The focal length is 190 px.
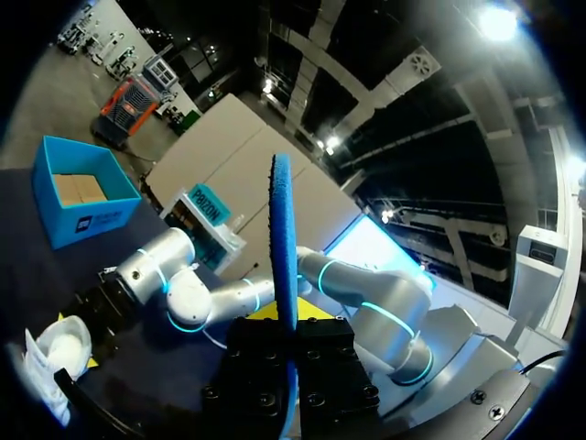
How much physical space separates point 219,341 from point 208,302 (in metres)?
0.331

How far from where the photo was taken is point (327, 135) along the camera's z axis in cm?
585.0

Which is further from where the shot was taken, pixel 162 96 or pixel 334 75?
pixel 334 75

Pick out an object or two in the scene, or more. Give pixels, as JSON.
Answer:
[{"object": "insole", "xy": [281, 239]}, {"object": "shoe", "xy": [60, 353]}]

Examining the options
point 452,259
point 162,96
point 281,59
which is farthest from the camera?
point 452,259

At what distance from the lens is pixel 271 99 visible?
20.204 feet

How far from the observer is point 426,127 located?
117.61 inches

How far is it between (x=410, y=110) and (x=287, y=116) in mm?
4648

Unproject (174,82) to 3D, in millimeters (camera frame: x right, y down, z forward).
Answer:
(-1761, -2144, 1915)

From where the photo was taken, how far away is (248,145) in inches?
82.70

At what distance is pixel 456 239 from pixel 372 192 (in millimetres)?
3405

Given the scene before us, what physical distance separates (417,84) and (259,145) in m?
3.222

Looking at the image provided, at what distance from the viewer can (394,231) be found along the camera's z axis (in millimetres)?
6794

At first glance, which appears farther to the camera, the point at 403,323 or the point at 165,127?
the point at 165,127

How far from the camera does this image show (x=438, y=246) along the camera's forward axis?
5.306 metres

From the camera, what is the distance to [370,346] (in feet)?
0.816

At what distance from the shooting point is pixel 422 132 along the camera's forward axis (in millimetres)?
3153

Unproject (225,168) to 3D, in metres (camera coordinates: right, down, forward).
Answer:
(-0.758, -0.649, 2.083)
